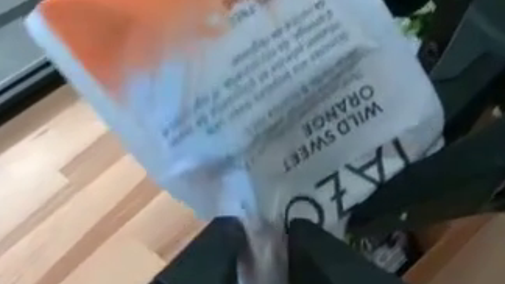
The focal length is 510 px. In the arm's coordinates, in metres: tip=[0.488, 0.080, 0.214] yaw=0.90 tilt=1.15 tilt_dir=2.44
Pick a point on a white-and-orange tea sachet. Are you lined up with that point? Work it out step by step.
White-and-orange tea sachet: pixel (245, 91)
Going straight down, the gripper lands at: (271, 245)
Gap right in the picture ≈ -0.008 m
Gap up in the picture ≈ 0.018 m
Picture right, in the arm's axes = (cos(yaw), sin(yaw)) = (cos(0.90), sin(0.90)) = (0.622, 0.783)
Picture up, in the arm's axes = (-sin(yaw), cos(yaw)) = (-0.783, 0.622)
Move = gap right · picture right + gap up · picture up = -0.008 · (0.622, 0.783) + 0.018 · (-0.783, 0.622) = (-0.019, 0.005) m
Target = tip + move = (0.488, 0.080) + (-0.019, 0.005) = (0.469, 0.085) m
Length of the move = √((-0.019)² + 0.005²) = 0.01965 m
Lined up (within 0.02 m)? 0.01965 < 0.02, so yes
